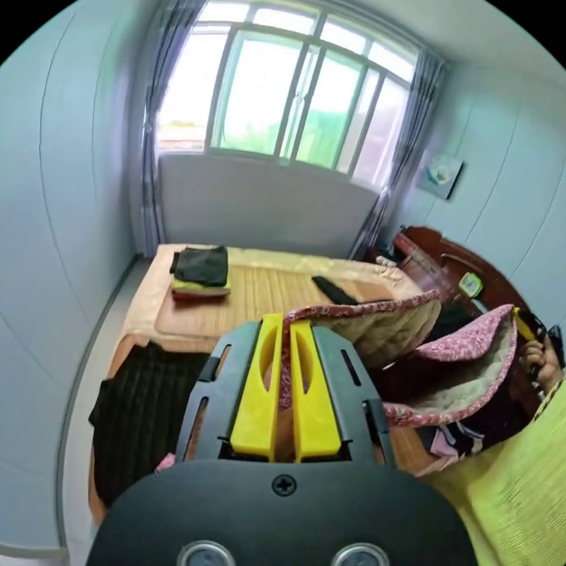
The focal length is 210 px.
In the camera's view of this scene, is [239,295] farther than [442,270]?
No

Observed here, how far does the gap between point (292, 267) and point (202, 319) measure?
0.805m

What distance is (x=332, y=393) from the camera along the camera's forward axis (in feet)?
0.234

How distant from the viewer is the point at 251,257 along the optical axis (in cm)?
154.4

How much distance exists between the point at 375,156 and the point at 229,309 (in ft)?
8.054

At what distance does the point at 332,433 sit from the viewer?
0.057m

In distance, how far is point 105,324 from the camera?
1459mm

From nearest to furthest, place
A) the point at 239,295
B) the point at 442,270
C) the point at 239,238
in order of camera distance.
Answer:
the point at 239,295
the point at 442,270
the point at 239,238

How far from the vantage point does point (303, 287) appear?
138.6cm

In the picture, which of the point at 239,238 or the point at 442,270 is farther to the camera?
the point at 239,238

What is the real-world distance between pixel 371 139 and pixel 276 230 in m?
1.564

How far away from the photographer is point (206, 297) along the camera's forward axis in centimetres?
109.2

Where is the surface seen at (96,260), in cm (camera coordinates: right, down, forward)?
(-154.9, -26.2, 138.3)

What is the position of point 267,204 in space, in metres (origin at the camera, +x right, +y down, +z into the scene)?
(-0.153, -0.808, 2.140)

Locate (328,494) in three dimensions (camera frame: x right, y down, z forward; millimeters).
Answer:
(12, 51, 35)

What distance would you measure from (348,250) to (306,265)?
1248 millimetres

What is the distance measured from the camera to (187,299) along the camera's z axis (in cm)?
104.0

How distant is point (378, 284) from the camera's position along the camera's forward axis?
172.7 cm

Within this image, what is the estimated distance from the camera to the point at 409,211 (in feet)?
7.484

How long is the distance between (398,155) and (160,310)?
277.3 centimetres

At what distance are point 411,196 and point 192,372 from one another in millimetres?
2830

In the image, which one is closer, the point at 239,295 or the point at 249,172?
the point at 239,295

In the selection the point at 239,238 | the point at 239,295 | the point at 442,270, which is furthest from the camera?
the point at 239,238
